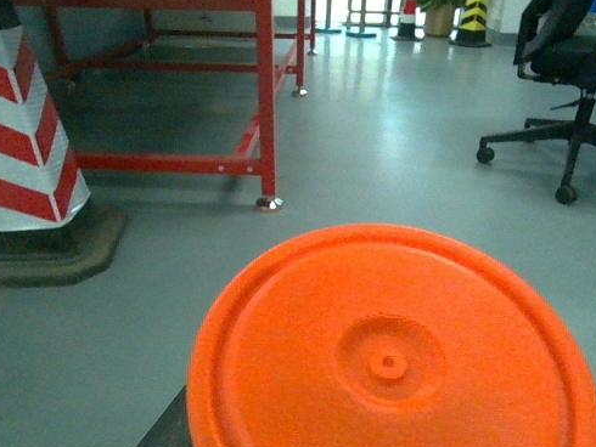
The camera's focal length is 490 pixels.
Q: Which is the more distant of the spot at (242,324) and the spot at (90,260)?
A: The spot at (90,260)
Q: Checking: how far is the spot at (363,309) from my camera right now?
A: 6cm
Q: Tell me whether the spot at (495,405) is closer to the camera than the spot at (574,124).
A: Yep
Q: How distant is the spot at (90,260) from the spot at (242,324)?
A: 118cm
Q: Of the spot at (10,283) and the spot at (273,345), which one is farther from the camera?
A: The spot at (10,283)
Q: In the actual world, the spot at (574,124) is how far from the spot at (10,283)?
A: 179cm
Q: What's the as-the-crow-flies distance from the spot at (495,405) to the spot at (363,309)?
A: 2cm
